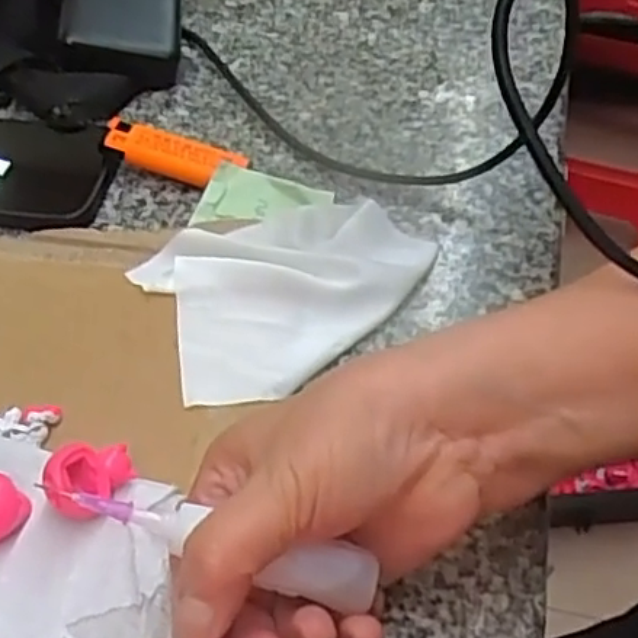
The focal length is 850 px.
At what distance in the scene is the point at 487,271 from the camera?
40.7cm

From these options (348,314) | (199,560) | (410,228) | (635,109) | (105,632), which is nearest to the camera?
(199,560)

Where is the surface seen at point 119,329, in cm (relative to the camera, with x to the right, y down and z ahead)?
(-8.9, 0.5, 37.3)

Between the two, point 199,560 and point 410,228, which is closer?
point 199,560

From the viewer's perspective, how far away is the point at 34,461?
31.8cm

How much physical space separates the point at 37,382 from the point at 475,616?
0.20 meters

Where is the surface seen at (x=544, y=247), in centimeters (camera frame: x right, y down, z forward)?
(10.6, -3.4, 41.7)

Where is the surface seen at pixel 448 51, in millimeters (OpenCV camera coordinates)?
(80, -167, 537)

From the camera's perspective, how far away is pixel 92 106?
0.49m

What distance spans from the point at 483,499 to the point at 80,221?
10.03 inches

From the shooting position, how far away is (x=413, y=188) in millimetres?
442

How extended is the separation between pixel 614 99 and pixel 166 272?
116.3 cm

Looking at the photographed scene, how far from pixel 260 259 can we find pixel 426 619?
0.17m

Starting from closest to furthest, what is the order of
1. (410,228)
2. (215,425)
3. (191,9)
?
(215,425) < (410,228) < (191,9)

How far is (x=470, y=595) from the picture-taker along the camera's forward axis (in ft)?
0.99

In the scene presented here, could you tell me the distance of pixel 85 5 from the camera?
1.642 feet

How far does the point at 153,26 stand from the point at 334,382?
33.1cm

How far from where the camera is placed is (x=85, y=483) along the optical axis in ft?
0.99

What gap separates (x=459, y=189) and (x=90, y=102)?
0.22 meters

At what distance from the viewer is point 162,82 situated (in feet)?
1.68

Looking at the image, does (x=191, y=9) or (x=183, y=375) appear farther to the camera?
(x=191, y=9)

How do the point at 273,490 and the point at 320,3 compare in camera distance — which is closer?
the point at 273,490

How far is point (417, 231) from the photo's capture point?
0.42 meters
